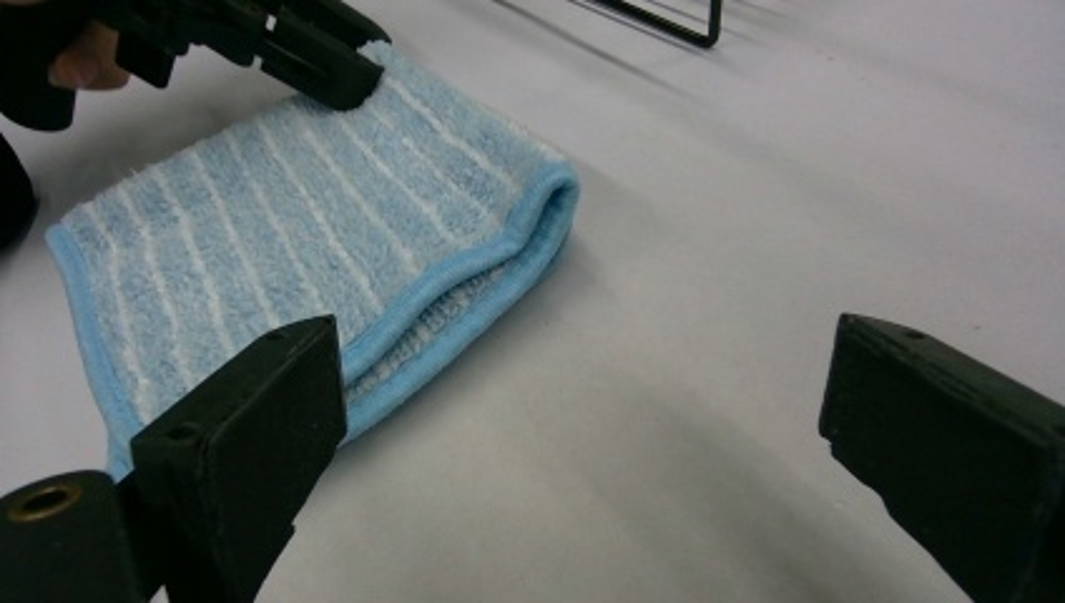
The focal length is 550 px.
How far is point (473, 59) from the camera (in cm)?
24.6
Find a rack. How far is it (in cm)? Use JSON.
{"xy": [666, 26], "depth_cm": 22.9}
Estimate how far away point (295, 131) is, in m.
0.213
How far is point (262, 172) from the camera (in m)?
0.203
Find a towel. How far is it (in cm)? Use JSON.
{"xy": [315, 227], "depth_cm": 18.2}
